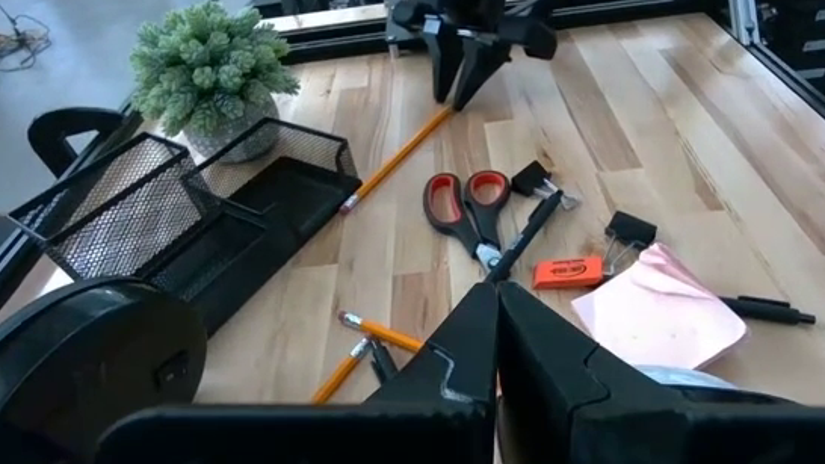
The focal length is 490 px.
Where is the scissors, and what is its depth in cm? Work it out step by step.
Pixel: (475, 206)
Opposite edges: (425, 212), (497, 222)
Apparent size = sqrt((497 - 425)^2 + (222 - 212)^2) = 73 px
Real size: about 6.0 cm
Depth = focal length * real size / apparent size = 490 * 6.0 / 73 = 40.3 cm
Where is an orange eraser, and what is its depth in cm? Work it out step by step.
Pixel: (571, 272)
Opposite edges: (534, 276), (602, 270)
Apparent size = sqrt((602 - 534)^2 + (276 - 270)^2) = 68 px
Real size: about 4.6 cm
Depth = focal length * real size / apparent size = 490 * 4.6 / 68 = 33.1 cm
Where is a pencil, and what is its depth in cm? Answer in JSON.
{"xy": [444, 114], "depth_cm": 52.0}
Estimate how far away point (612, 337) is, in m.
0.303
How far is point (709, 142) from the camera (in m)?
0.447
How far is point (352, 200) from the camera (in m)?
0.434
